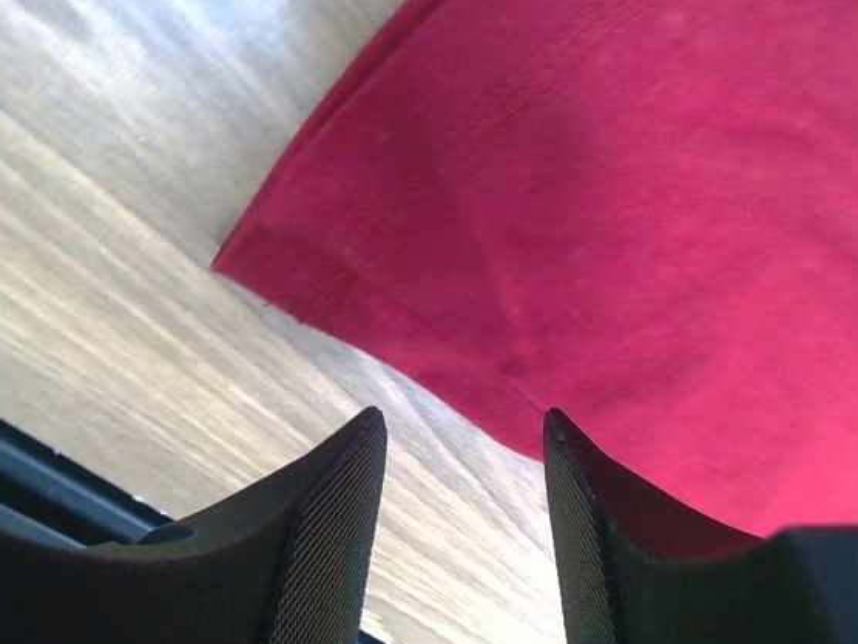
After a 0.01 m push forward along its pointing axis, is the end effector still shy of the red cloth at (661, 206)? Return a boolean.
True
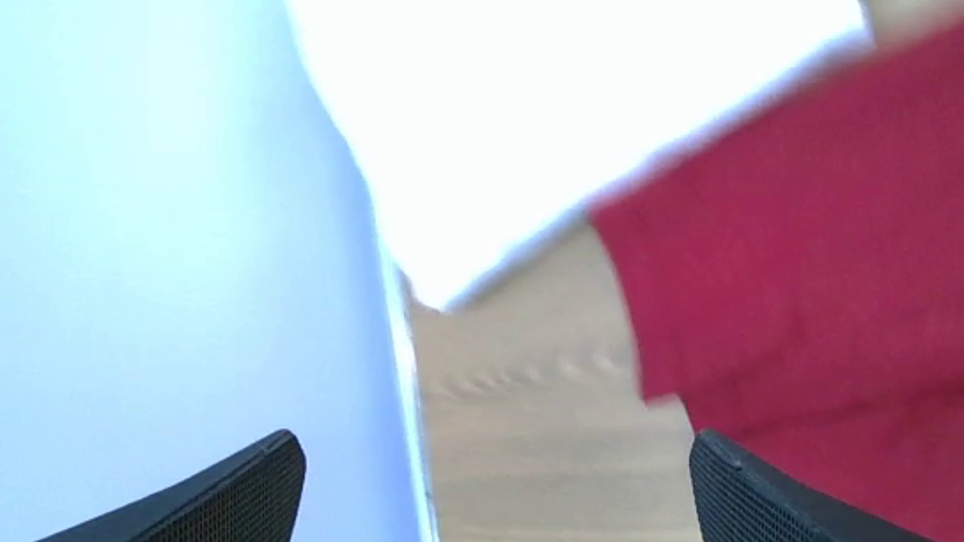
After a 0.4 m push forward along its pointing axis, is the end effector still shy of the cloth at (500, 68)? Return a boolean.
False
